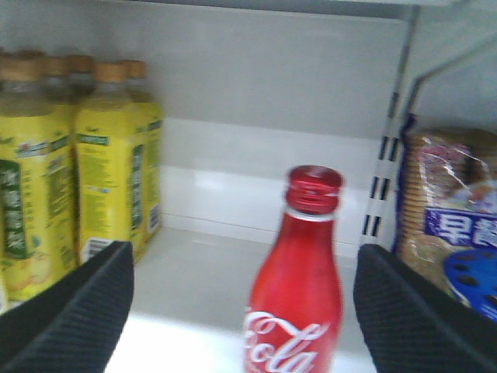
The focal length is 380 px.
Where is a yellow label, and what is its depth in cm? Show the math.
Pixel: (111, 136)
Edges: (79, 183), (141, 182)
Apparent size = sqrt((141 - 79)**2 + (183 - 182)**2) = 62 px
Real size ~ 6.0 cm
Depth = focal length * real size / apparent size = 380 * 6.0 / 62 = 36.8 cm
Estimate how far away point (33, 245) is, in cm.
33.8
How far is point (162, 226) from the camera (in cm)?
52.4
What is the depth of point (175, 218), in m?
0.518
